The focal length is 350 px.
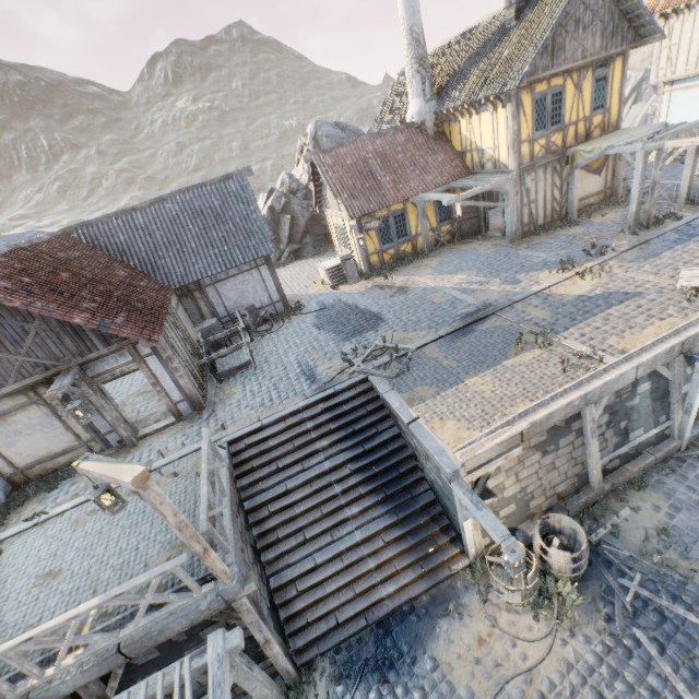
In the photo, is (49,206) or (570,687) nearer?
(570,687)

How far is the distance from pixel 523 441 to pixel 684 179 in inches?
576

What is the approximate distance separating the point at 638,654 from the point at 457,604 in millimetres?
3232

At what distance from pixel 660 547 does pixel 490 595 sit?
12.7ft

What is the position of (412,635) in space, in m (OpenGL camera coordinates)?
(1.37, -6.21, -7.60)

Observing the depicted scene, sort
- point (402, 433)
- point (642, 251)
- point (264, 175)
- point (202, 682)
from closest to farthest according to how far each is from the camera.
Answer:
point (202, 682) → point (402, 433) → point (642, 251) → point (264, 175)

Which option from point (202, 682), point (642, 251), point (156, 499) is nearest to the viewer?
point (156, 499)

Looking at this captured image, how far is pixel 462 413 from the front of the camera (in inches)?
322

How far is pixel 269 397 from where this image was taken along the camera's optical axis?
10898 millimetres

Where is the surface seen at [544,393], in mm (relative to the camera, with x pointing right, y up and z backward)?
(4458, -1012, -7992)

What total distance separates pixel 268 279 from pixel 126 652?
12.7 metres

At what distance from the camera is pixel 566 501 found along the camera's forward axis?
28.5ft

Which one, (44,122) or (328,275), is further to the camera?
(44,122)

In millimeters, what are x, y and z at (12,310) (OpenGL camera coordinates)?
(-7946, 914, -8242)

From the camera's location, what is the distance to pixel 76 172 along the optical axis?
66.9 metres

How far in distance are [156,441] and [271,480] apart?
13.2 ft

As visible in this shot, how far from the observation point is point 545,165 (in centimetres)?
1497

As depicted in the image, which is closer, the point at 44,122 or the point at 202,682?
the point at 202,682

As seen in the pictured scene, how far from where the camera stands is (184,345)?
12.0 metres

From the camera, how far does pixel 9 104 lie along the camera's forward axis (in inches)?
2891

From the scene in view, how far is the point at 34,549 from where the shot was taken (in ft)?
26.9

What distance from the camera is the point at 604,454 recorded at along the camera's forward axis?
28.6 ft

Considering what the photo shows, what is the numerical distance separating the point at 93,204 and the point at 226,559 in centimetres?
7176
